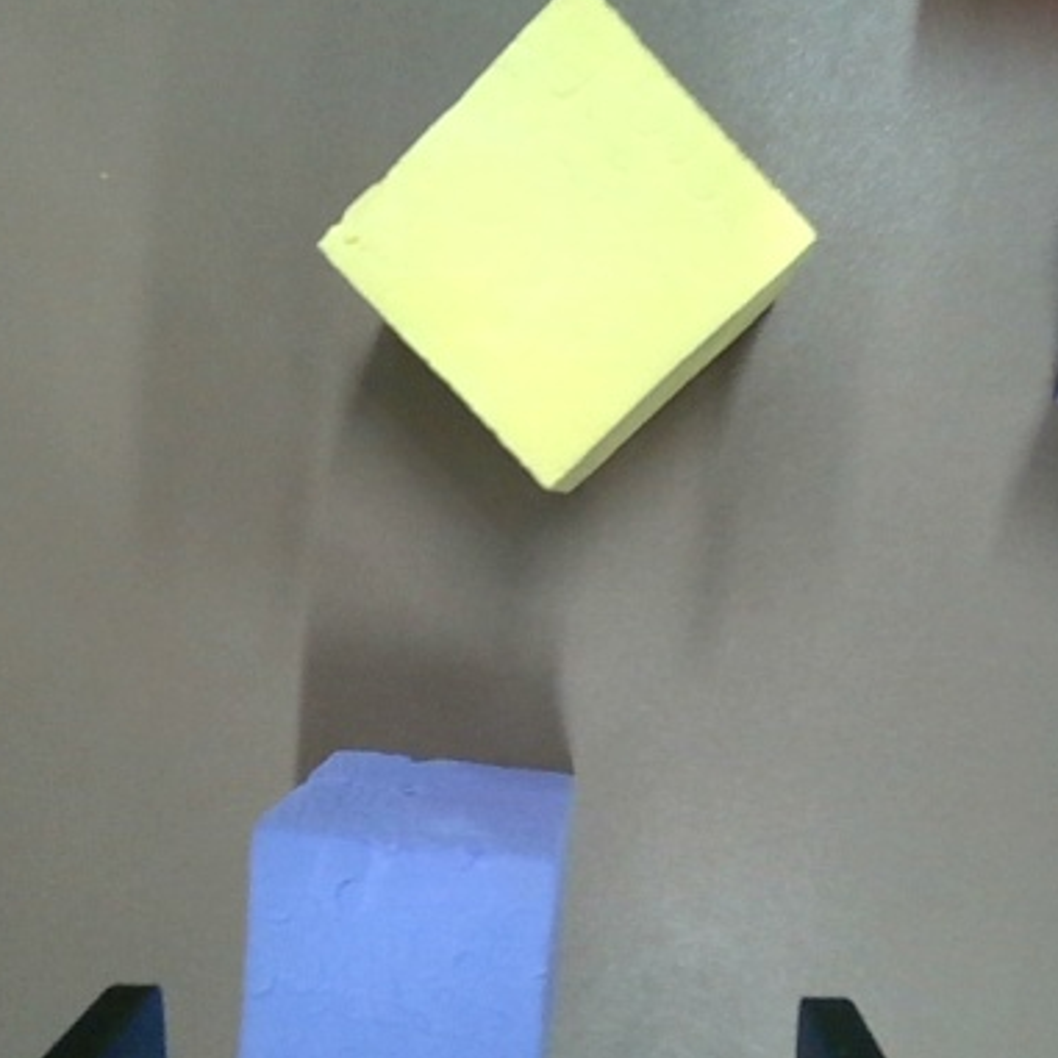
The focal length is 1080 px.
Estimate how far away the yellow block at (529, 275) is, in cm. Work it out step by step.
Real size ≈ 6.3 cm
Edge pixels: (432, 368), (704, 110)
Size in pixels = √((704 − 432)² + (368 − 110)²) = 375 px
Distance from the camera = focal length × real size ÷ size in pixels = 1080 × 6.3 ÷ 375 = 18.1 cm
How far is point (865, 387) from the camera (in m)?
0.240
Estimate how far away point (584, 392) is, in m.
0.186
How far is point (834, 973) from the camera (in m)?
0.257
